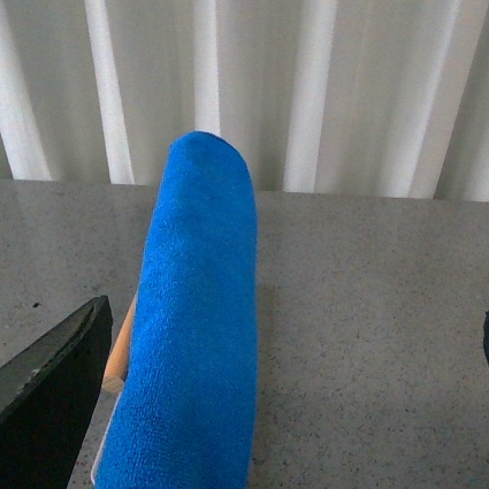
Is it a move to the right to line the TCP up with the towel @ 196,316?
No
In this camera frame, is the towel @ 196,316 above or below where the gripper is pointing, i.e. should it move up or down?
In the picture, down.
